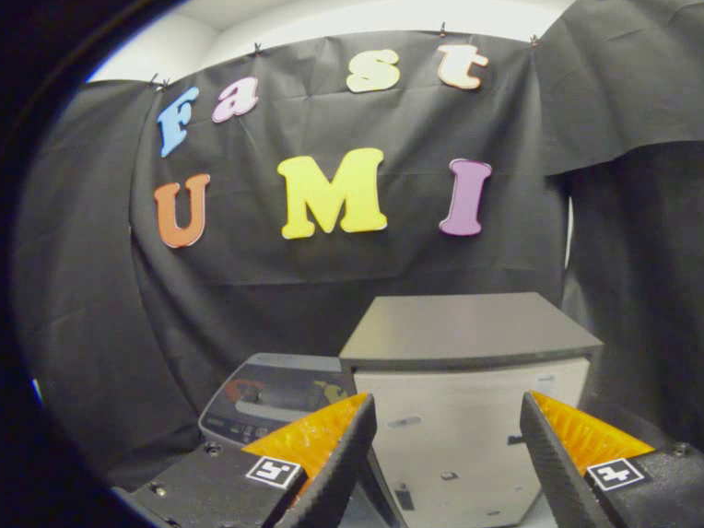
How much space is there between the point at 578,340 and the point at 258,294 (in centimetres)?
103.5

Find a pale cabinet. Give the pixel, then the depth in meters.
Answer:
(465, 407), 0.377 meters

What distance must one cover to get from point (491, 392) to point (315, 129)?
1.016 meters

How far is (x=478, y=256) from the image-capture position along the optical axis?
3.247ft

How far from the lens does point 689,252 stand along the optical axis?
30.5 centimetres

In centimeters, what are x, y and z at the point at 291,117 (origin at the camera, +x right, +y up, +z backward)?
(-26.5, 59.6, -96.8)

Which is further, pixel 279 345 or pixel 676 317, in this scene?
pixel 279 345

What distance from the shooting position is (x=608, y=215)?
1.921 ft

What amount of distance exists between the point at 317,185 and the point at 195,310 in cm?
78.6

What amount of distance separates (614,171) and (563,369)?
2.034ft

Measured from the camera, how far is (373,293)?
104.8cm

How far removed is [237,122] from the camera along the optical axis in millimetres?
998

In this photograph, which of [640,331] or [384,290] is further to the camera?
[384,290]

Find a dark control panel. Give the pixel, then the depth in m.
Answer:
(274, 398), 0.696 m

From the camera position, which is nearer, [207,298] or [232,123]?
[232,123]

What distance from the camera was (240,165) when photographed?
102.5cm

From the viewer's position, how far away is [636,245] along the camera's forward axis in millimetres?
483

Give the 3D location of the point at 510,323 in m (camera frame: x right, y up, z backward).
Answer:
(0.259, -0.114, -0.440)

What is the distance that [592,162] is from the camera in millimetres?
539
